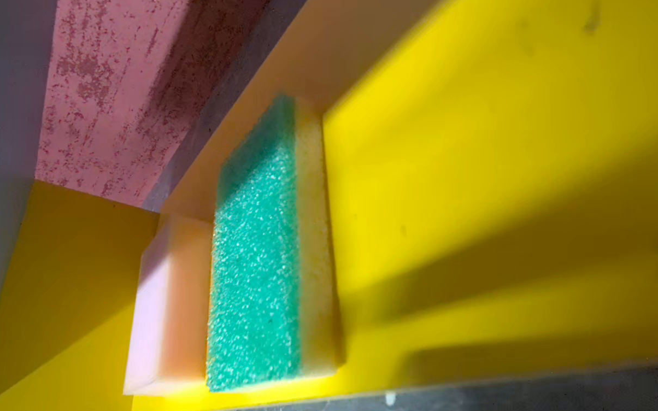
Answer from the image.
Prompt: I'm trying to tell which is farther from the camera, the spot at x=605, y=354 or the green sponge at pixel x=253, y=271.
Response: green sponge at pixel x=253, y=271

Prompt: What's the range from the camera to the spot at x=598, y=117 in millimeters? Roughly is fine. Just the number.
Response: 91

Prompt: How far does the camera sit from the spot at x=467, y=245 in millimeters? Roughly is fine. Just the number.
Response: 105

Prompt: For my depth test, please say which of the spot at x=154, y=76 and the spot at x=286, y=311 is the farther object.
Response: spot at x=154, y=76

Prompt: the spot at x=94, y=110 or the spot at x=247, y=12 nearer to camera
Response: spot at x=247, y=12

